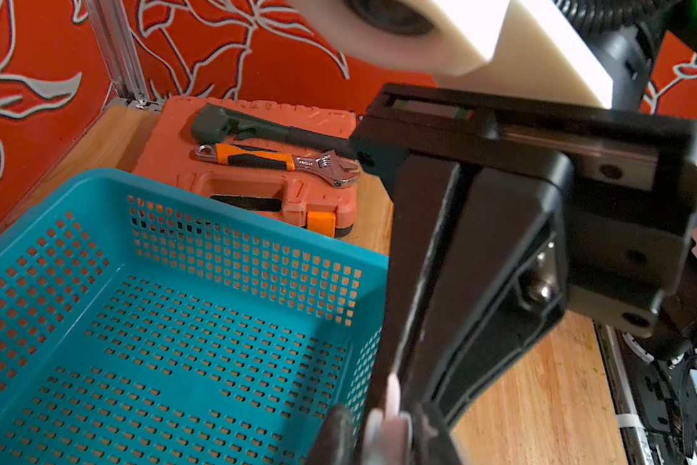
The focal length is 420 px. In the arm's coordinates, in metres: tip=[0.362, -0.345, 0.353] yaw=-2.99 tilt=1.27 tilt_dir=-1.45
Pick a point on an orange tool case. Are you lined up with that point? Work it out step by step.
Orange tool case: at (297, 198)
Where the gripper would land if it went straight down: (382, 423)
Gap right in the image ≈ -0.073 m
Gap up in the image ≈ 0.323 m
Image right, in the arm's axes = (cos(yaw), sin(yaw)) = (cos(-2.99), sin(-2.99)) = (-0.989, -0.151)
Image up, in the arm's axes = (-sin(yaw), cos(yaw)) = (0.151, -0.989)
Move = gap right × image right + gap up × image up = -0.073 × (-0.989, -0.151) + 0.323 × (0.151, -0.989) = (0.121, -0.308) m
Target = tip + move = (0.362, -0.345) + (0.121, -0.308) = (0.483, -0.653) m
Distance to move = √(0.121² + (-0.308)²) = 0.331 m
Lined up (within 0.02 m)? 0.331 ≥ 0.02, so no
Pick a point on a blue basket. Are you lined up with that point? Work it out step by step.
Blue basket: at (83, 418)
Where the gripper would land if it went straight down: (382, 423)
Gap right in the image ≈ -0.233 m
Gap up in the image ≈ 0.102 m
Image right, in the arm's axes = (cos(yaw), sin(yaw)) = (cos(-2.99), sin(-2.99)) = (-0.989, -0.151)
Image up, in the arm's axes = (-sin(yaw), cos(yaw)) = (0.151, -0.989)
Move = gap right × image right + gap up × image up = -0.233 × (-0.989, -0.151) + 0.102 × (0.151, -0.989) = (0.246, -0.066) m
Target = tip + move = (0.362, -0.345) + (0.246, -0.066) = (0.608, -0.411) m
Distance to move = √(0.246² + (-0.066)²) = 0.255 m
Lined up (within 0.02 m)? 0.255 ≥ 0.02, so no
